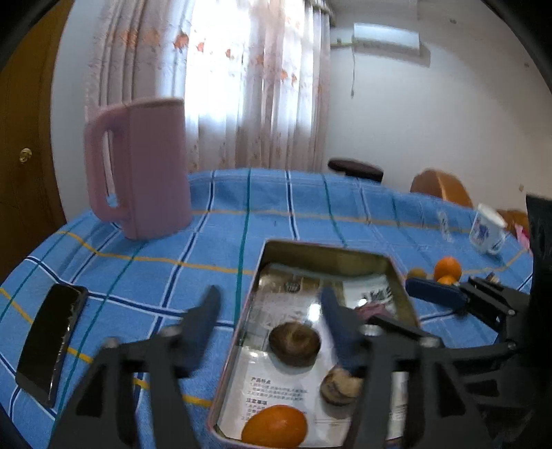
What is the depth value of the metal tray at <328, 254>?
9.1 in
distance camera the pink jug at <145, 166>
9.8 in
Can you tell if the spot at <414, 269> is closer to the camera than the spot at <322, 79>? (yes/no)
yes
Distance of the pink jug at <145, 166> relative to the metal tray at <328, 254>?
10.6 in
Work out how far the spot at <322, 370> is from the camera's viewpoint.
5.7 in
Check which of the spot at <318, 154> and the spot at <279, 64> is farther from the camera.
the spot at <318, 154>
